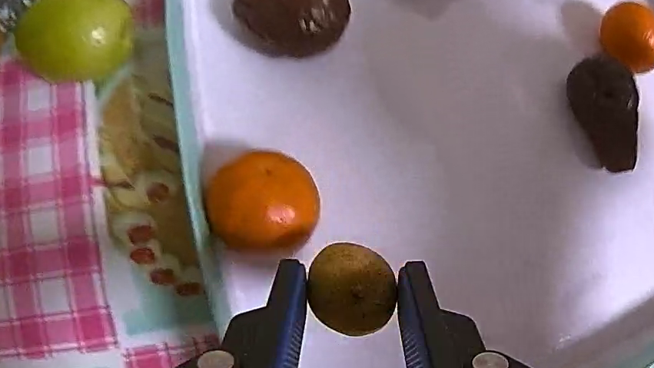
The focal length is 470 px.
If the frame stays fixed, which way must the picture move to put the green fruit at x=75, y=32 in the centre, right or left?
Right

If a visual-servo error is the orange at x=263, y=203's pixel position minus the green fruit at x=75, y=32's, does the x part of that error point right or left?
Right

